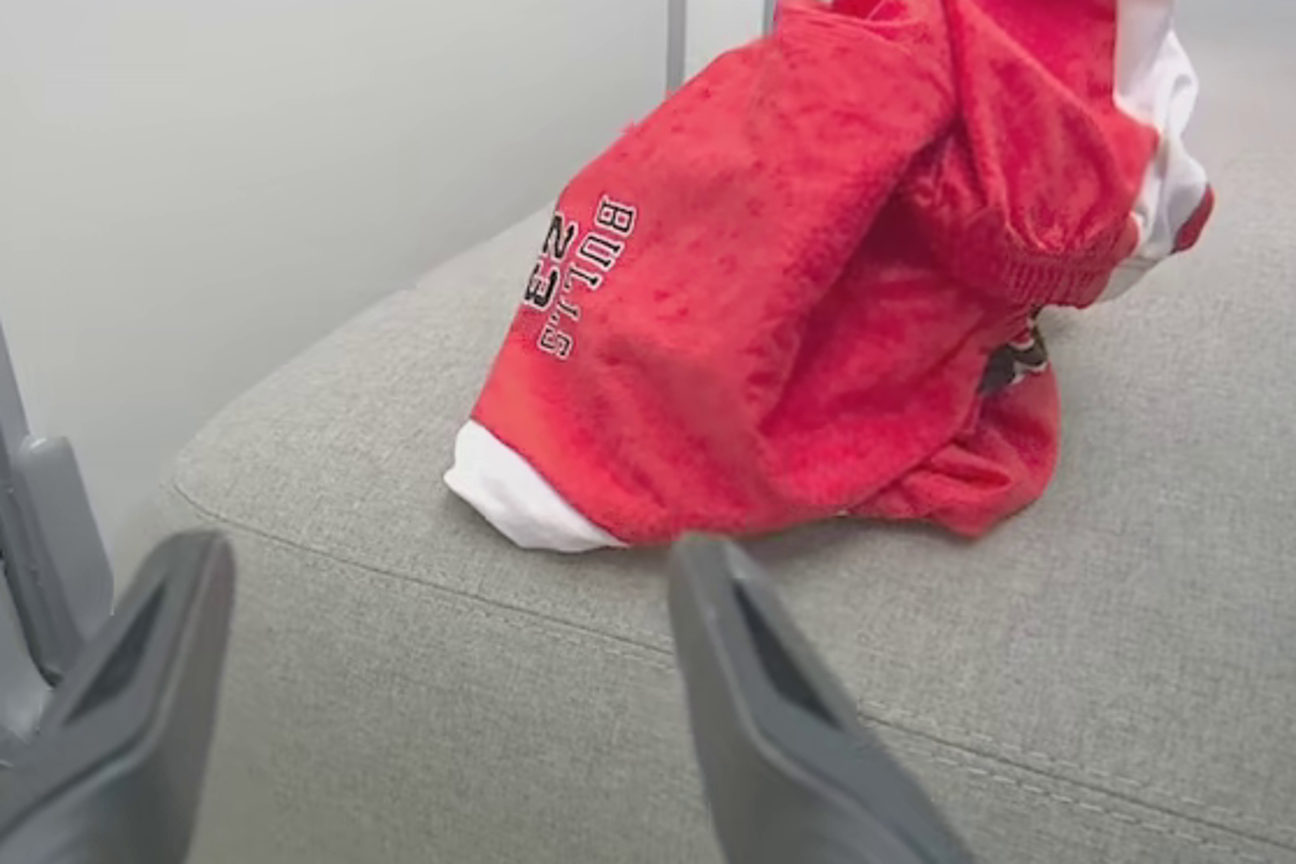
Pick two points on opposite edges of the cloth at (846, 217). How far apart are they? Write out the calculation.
Actual span ≈ 15.9 cm
Edges: (703, 74), (1057, 429)
Span in the image = √((1057 - 703)² + (429 - 74)²) = 501 px
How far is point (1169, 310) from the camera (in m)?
0.430
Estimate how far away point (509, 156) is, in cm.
116.2
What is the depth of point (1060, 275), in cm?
31.0
